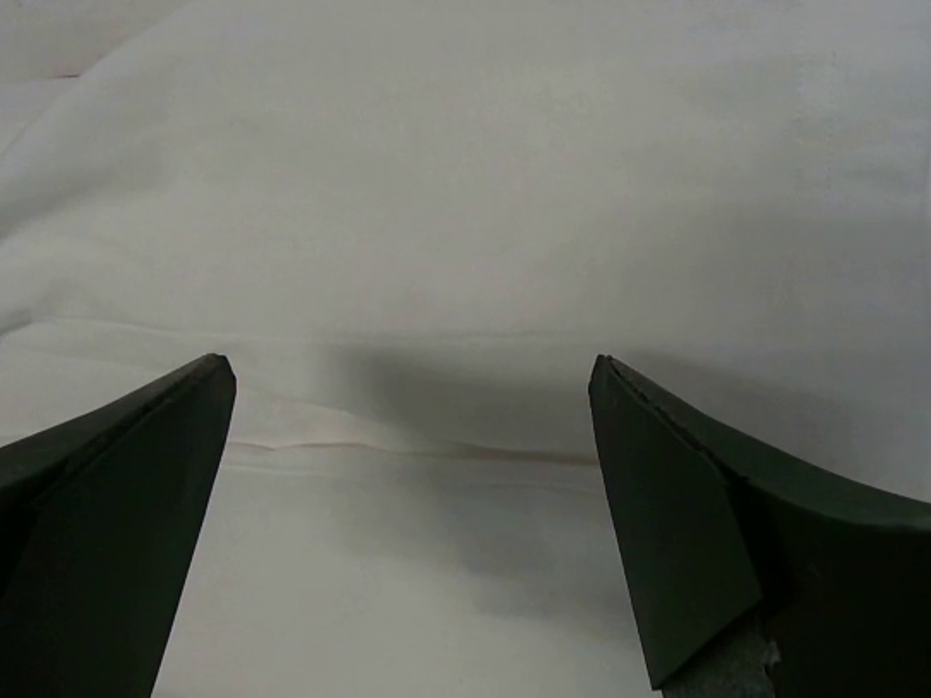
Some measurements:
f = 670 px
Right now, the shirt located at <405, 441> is 67 millimetres from the gripper tips.
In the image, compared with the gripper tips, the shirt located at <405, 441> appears lower.
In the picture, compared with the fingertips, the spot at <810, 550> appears lower.
